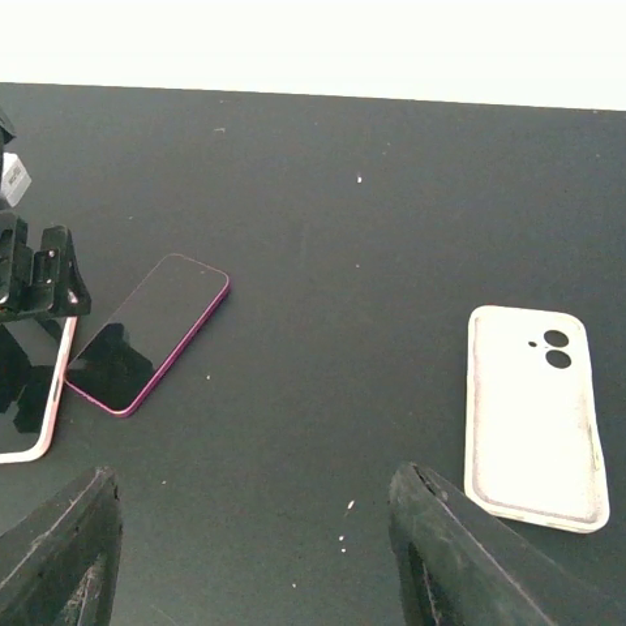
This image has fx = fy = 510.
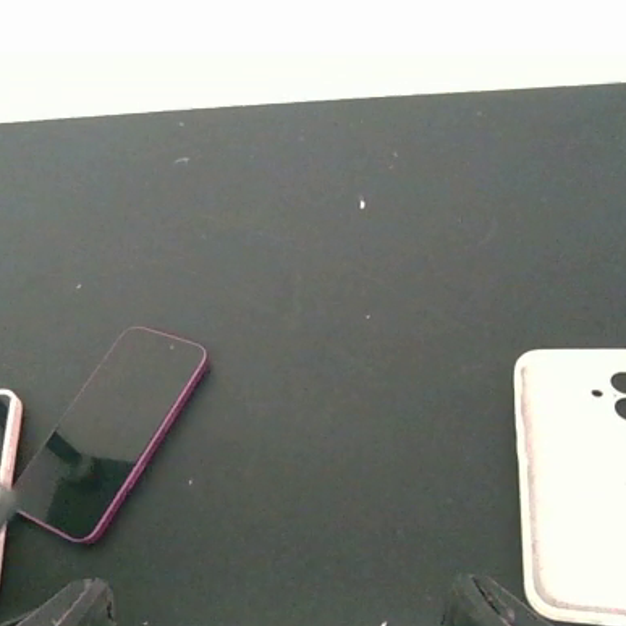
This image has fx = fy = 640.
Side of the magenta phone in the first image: left.
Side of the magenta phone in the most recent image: left.
